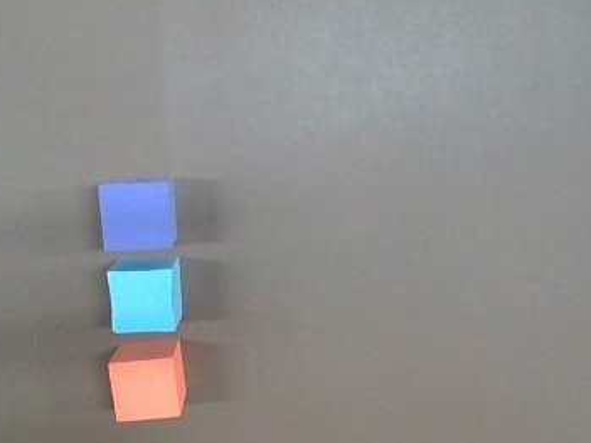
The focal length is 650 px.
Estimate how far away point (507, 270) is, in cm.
66.8
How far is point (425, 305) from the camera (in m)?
0.675
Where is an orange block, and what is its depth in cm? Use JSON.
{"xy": [149, 389], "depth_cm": 62.9}
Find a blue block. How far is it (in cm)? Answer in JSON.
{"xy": [145, 283], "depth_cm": 60.0}
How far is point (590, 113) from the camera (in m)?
0.632
